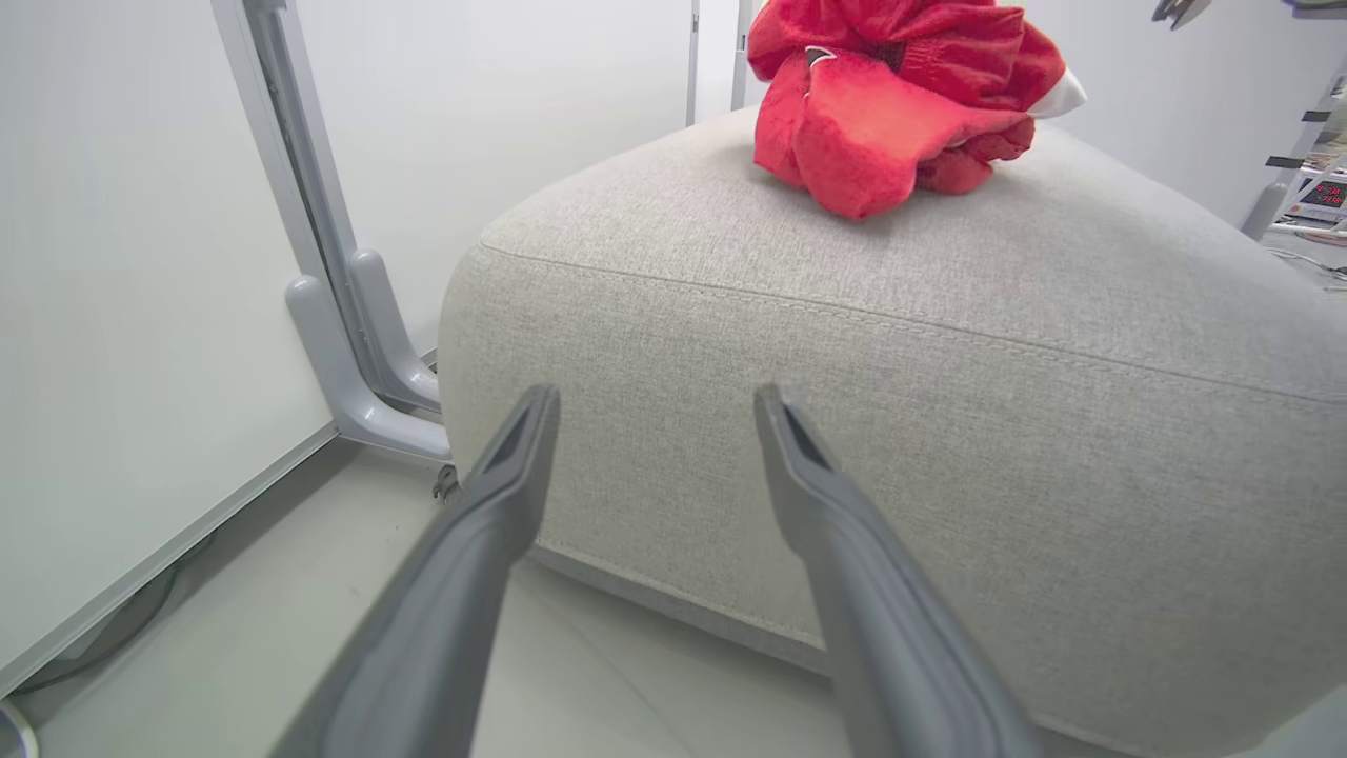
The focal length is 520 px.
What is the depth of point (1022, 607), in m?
0.245
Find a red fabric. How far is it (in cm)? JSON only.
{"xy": [890, 119], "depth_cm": 26.2}
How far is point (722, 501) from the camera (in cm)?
28.9
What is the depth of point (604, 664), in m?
0.427
